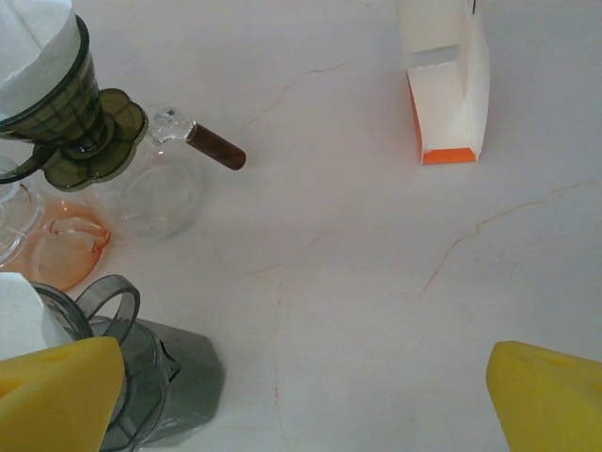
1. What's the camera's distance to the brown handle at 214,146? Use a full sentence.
The range from the camera to the brown handle at 214,146 is 33.4 centimeters.
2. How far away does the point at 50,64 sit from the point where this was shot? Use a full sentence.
Measured from the camera, the point at 50,64 is 21.1 centimeters away.
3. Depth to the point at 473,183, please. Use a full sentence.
As far as I can tell, the point at 473,183 is 34.8 centimeters from the camera.
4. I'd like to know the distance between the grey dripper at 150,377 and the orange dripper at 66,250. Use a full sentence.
The distance of the grey dripper at 150,377 from the orange dripper at 66,250 is about 23.7 centimeters.
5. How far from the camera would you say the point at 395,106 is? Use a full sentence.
Along the camera's viewing axis, the point at 395,106 is 40.0 centimeters out.
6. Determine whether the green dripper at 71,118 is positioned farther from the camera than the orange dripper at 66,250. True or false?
false
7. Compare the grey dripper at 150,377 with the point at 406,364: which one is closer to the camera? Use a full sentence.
For the grey dripper at 150,377 versus the point at 406,364, closer to the camera is the grey dripper at 150,377.
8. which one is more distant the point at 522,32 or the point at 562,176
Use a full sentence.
Between the point at 522,32 and the point at 562,176, the more distant from the lens is the point at 522,32.
